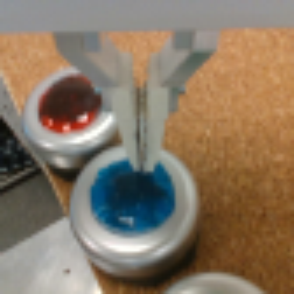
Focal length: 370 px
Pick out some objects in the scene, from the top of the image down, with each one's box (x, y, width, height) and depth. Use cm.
1. round silver object: [21, 66, 95, 106]; 21.3 cm
2. red push light: [38, 77, 64, 56]; 21.9 cm
3. round silver object: [70, 147, 130, 133]; 17.1 cm
4. blue push light: [91, 161, 84, 73]; 17.7 cm
5. silver metal plate: [0, 217, 102, 77]; 68.6 cm

